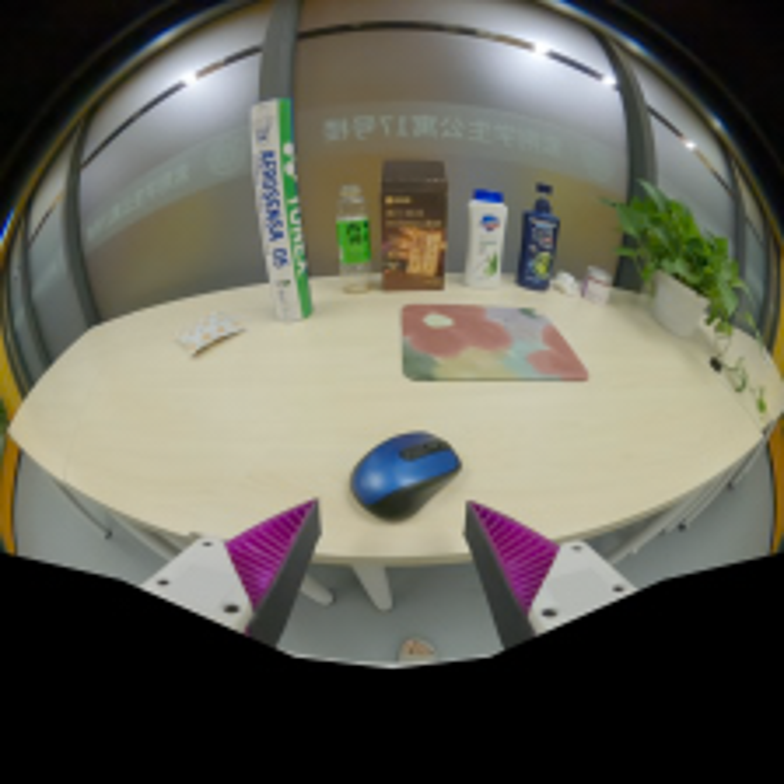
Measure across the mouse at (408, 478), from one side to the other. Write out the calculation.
Actual size ~ 5.3 cm
Edges: (378, 448), (428, 498)
Apparent size = sqrt((428 - 378)**2 + (498 - 448)**2) = 71 px
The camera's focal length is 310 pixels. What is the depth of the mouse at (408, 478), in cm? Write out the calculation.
Depth = focal length * actual size / apparent size = 310 * 5.3 / 71 = 23.1 cm
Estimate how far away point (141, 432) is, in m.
0.29
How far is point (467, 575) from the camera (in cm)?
82.3
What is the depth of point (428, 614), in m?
0.73
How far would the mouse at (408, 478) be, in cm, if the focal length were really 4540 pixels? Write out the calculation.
Depth = focal length * actual size / apparent size = 4540 * 5.3 / 71 = 338.9 cm
